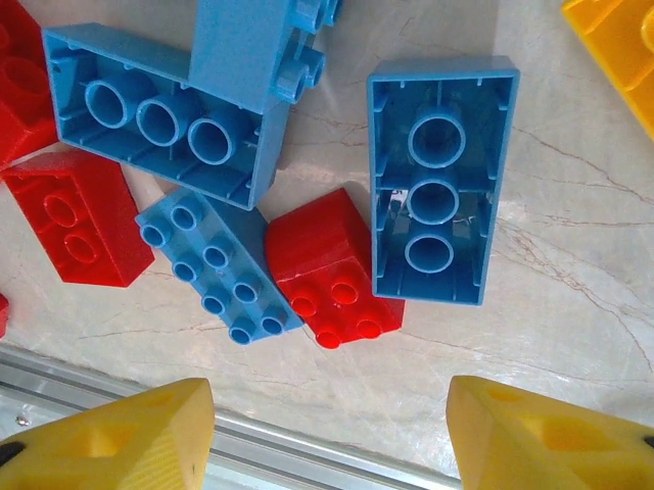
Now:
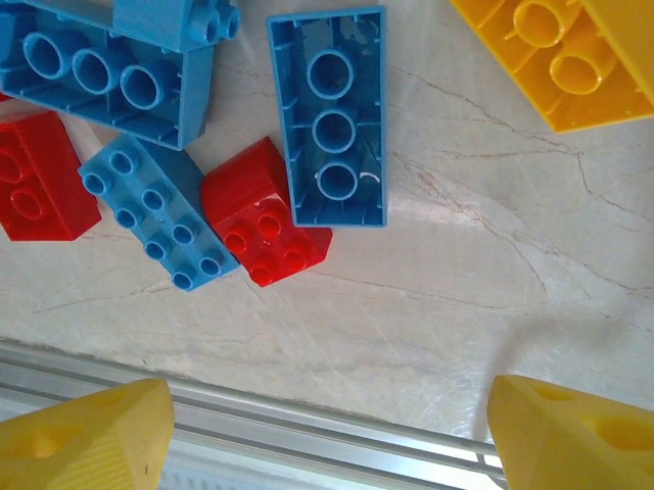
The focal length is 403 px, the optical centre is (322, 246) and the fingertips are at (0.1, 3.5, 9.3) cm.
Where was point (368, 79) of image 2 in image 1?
[472, 139]
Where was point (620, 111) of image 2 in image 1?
out of view
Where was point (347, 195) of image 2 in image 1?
[439, 269]
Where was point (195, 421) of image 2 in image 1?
[237, 450]
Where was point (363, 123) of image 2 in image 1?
[464, 189]
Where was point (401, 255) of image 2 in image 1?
[481, 318]
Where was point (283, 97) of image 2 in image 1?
[376, 162]
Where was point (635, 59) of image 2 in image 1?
out of view
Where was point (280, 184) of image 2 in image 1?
[359, 249]
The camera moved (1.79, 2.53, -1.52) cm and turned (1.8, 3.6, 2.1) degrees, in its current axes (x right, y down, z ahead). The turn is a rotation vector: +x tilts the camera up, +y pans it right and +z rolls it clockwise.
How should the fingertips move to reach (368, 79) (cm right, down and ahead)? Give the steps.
Match in image 1: (472, 139)
Lens distortion: small
Corrected for the turn = (472, 139) rotated by (-1.8, -3.6, -2.1) degrees = (439, 150)
Disparity in x = 439 - 368 = 71 px
Pixels from centre = 439 - 322 = 117 px
Depth = (focal length · move right - pixels from centre · move ahead) / disparity = (403 · 1.79 - 117 · (-1.52)) / 71 = (721.37 - (-177.84)) / 71 = 899.21 / 71 = 12.7 cm
Right of the camera = (x - centre x) · depth / focal length = (368 - 322) · 12.7 / 403 = 1.4 cm
Down from the camera = (y - centre y) · depth / focal length = (79 - 246) · 12.7 / 403 = -5.3 cm
Offset = (right, down, depth) - fingertips = (1.4, -5.3, 12.7) - (0.1, 3.5, 9.3) = (1.3, -8.8, 3.4) cm
Between the fingers? no
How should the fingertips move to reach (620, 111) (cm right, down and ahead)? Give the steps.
Match in image 1: out of view, so can't triangulate
Depth ≈ 9.8 cm
Right of the camera ≈ 7.4 cm
Down from the camera ≈ -3.3 cm
Offset = (right, down, depth) - fingertips = (7.4, -3.3, 9.8) - (0.1, 3.5, 9.3) = (7.3, -6.8, 0.5) cm
Between the fingers? no
